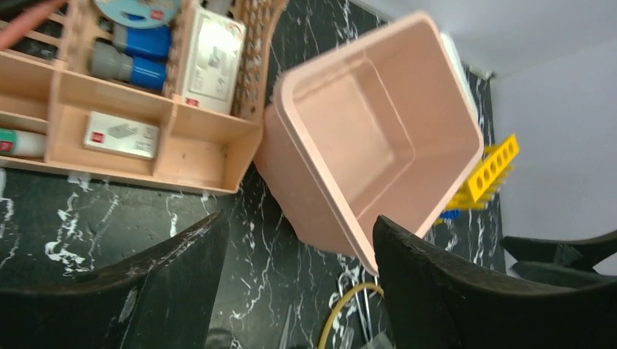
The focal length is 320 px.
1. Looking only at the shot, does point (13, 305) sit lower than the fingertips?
yes
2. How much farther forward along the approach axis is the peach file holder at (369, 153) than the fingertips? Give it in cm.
27.9
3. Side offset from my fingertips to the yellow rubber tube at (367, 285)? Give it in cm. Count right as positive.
9.7
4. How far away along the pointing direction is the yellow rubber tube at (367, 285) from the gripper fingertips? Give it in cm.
9.6
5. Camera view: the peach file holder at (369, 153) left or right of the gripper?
right
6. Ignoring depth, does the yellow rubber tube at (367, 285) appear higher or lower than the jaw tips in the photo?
lower
